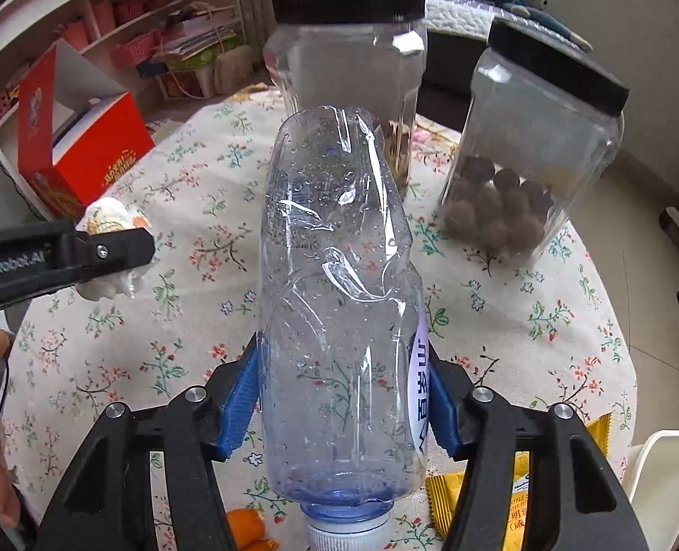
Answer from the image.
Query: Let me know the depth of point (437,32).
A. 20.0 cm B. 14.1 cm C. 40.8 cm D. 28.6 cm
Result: D. 28.6 cm
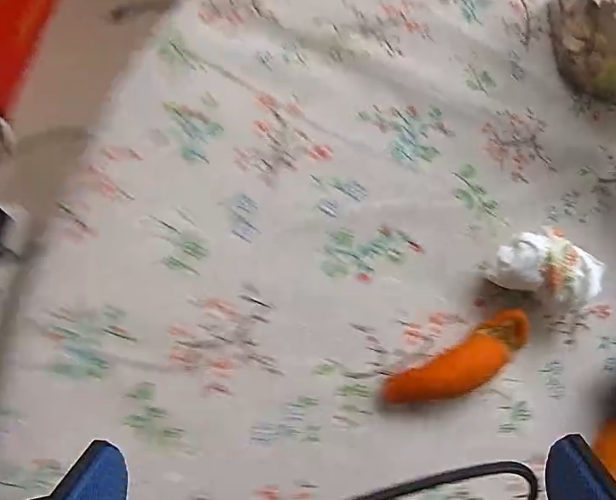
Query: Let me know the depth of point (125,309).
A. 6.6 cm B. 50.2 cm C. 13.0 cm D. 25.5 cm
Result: D. 25.5 cm
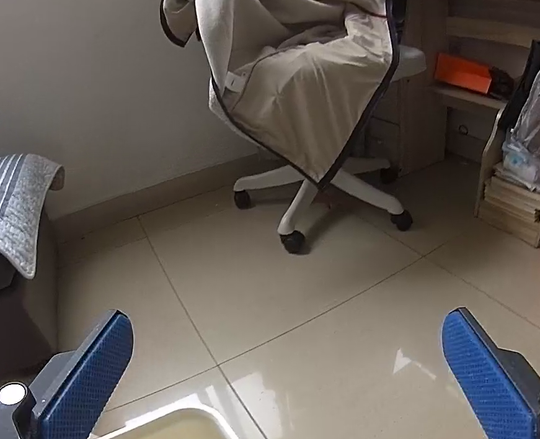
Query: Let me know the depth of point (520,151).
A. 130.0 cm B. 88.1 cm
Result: B. 88.1 cm
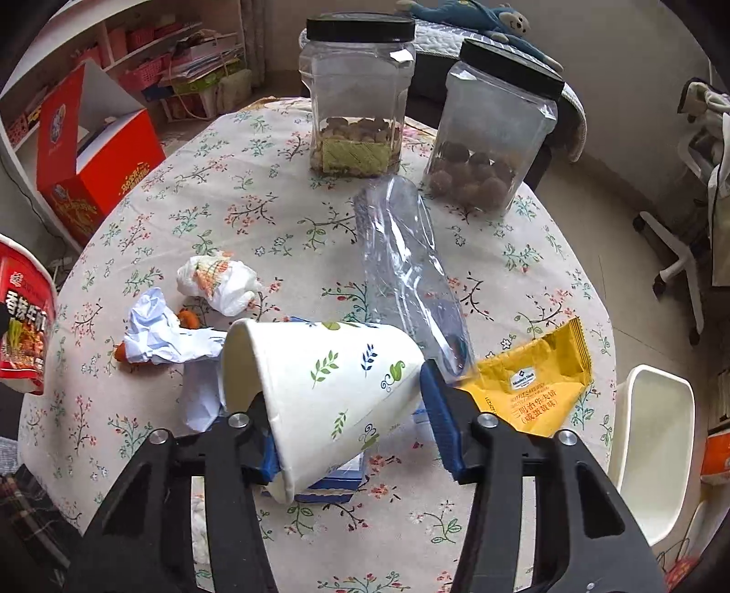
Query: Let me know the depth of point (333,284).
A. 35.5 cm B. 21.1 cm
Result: B. 21.1 cm
